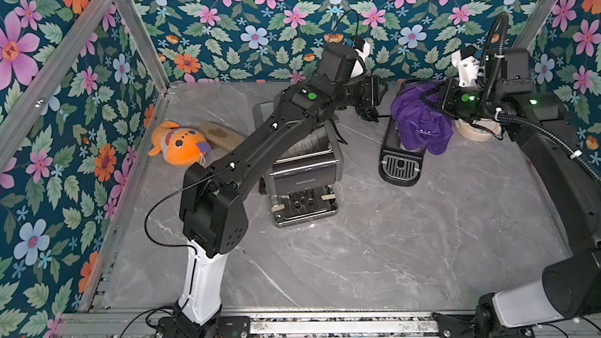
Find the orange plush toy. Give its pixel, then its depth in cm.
(184, 146), 95.6 cm
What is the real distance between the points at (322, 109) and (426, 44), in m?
0.671
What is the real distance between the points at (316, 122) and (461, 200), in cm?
56.3
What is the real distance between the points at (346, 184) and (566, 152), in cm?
58.4
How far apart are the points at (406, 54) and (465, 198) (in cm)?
49.7
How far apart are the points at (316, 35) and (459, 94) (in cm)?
56.9
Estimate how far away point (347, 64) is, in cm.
64.0
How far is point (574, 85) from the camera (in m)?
0.923
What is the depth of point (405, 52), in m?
1.167
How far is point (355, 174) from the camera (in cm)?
100.5
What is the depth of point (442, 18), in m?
1.066
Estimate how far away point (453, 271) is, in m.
0.839
